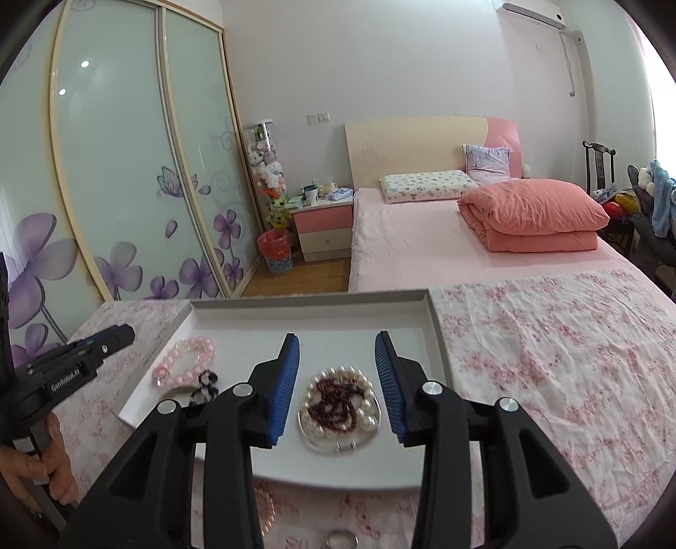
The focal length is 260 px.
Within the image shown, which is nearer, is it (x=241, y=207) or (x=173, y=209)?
(x=173, y=209)

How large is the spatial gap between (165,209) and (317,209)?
3.449 feet

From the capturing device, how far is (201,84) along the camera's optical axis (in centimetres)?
129.9

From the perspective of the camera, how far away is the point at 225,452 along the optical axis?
5.2 centimetres

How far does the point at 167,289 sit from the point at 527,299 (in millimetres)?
1430

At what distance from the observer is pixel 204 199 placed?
58.15 inches

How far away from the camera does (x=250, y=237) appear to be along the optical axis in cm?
208.9

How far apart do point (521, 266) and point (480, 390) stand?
88.4cm

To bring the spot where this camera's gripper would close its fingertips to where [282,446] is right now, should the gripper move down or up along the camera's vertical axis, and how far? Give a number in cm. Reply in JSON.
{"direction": "down", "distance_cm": 10.5}

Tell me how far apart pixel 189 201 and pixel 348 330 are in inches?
57.69

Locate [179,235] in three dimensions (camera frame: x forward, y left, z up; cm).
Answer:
(126.7, 88.8, 22.2)

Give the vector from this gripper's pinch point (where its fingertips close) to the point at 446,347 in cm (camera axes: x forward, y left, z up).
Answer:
(7.2, -9.2, -2.6)

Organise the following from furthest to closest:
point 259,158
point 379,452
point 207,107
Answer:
point 259,158
point 207,107
point 379,452

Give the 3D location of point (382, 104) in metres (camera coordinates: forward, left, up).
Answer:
(1.717, -0.354, 1.334)

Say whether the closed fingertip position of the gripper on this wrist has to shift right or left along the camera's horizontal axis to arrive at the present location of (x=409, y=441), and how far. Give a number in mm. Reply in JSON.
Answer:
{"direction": "right", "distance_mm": 21}

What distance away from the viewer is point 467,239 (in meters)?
1.083

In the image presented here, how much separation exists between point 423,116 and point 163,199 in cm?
190.6

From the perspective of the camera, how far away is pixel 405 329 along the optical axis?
275mm

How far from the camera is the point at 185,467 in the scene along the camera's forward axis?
52 millimetres

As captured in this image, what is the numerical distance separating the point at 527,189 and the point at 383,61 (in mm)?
1524

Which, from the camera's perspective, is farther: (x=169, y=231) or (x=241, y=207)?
(x=241, y=207)

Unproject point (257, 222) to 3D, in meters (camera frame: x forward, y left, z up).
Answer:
(2.220, 0.711, 0.459)

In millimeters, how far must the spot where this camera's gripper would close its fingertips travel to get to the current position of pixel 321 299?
177

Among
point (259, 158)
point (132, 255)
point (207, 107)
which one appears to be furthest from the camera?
point (259, 158)

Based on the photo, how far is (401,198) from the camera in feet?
5.238

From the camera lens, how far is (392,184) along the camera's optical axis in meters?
1.675

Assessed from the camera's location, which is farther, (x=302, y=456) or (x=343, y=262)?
(x=343, y=262)
